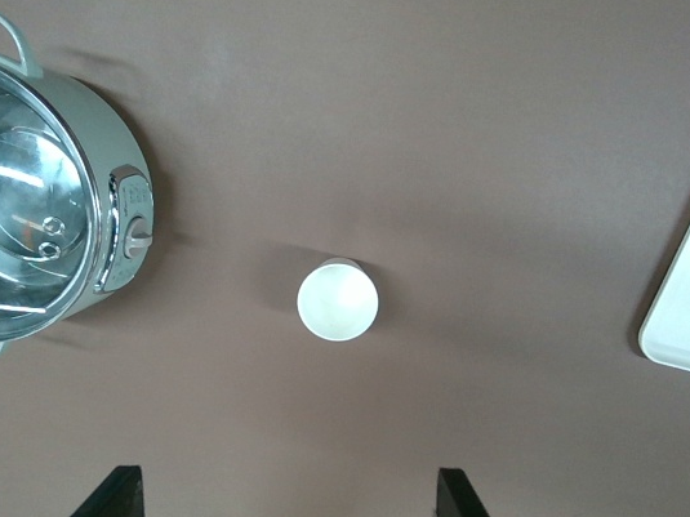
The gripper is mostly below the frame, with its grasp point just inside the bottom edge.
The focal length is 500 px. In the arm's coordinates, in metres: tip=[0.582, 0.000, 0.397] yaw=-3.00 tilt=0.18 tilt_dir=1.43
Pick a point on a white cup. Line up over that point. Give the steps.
White cup: pixel (338, 294)
Spot straight below the gripper: (327, 282)
Offset right in the image ≈ 0.010 m
Offset up in the image ≈ -0.013 m
Image right, in the arm's axes = (cos(yaw), sin(yaw)) = (cos(-3.00), sin(-3.00)) = (-0.990, -0.141)
Image up, in the arm's axes = (-sin(yaw), cos(yaw)) = (0.141, -0.990)
Move = offset right × image right + offset up × image up = 0.010 × (-0.990, -0.141) + (-0.013) × (0.141, -0.990) = (-0.012, 0.011) m
Target = tip + move = (0.582, 0.000) + (-0.012, 0.011) = (0.570, 0.011) m
Distance to move = √((-0.012)² + 0.011²) = 0.016 m
Lined up before moving (within 0.02 m)? 0.016 < 0.02, so yes
